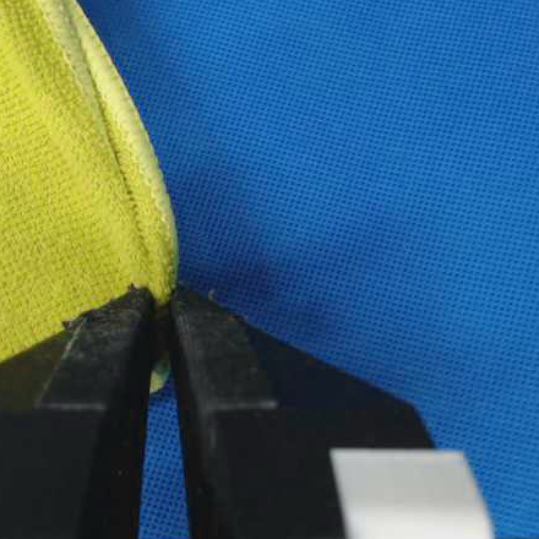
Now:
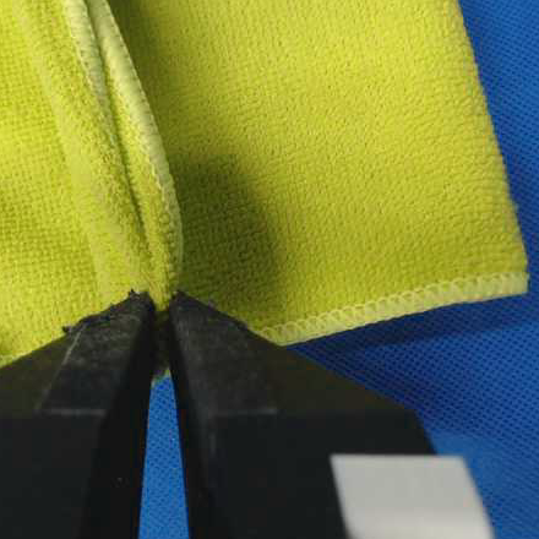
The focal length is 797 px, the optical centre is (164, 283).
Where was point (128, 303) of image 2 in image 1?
moved
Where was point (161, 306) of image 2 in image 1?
moved
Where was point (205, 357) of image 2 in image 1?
on the gripper
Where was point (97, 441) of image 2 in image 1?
on the gripper
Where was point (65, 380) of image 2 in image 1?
on the gripper
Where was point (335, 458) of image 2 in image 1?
on the gripper
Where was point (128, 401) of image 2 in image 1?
on the gripper
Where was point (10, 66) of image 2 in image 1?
out of view
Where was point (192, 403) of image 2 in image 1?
on the gripper
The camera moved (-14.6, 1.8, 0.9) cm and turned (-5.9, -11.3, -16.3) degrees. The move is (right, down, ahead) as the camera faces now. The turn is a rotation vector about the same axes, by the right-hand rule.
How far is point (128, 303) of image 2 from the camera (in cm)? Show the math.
Match in image 1: it moved, so can't triangulate
Depth ≈ 14.6 cm
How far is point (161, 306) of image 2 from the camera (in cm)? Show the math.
Match in image 1: it moved, so can't triangulate
Depth ≈ 14.6 cm
